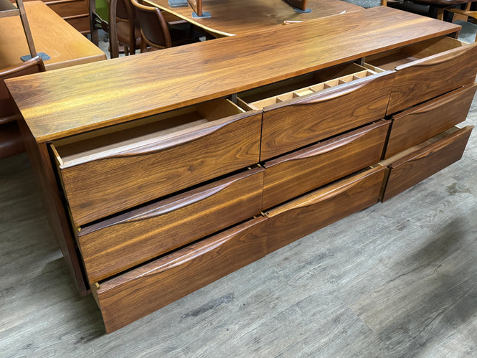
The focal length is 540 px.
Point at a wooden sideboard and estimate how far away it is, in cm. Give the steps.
Location: (236, 147)
Edge pixels: (46, 208), (476, 68)
Size in pixels = √((476 - 46)² + (208 - 68)²) = 452 px
Physical size ≈ 180.7 cm
Depth = focal length × physical size / size in pixels = 540 × 180.7 / 452 = 215.9 cm
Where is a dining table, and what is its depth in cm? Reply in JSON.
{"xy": [227, 3], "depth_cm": 299.7}
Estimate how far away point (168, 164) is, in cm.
191.8
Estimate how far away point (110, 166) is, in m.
1.797
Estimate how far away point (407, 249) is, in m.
2.549
